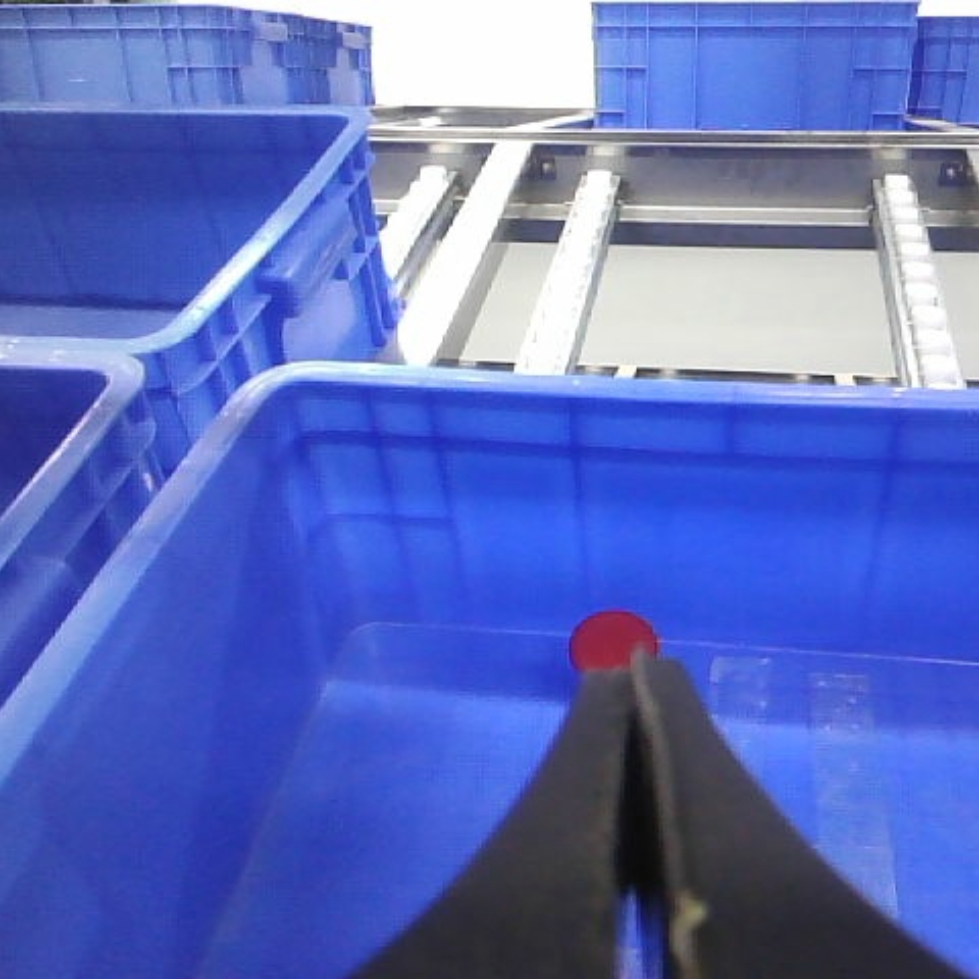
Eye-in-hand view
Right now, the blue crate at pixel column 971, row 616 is 410 millimeters from the gripper tips.
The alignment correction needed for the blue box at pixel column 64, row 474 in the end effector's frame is 220 millimeters to the left and 71 millimeters down.
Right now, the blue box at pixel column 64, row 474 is 356 millimeters from the gripper tips.
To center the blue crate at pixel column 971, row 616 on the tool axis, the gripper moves 167 millimeters to the right and 168 millimeters down.
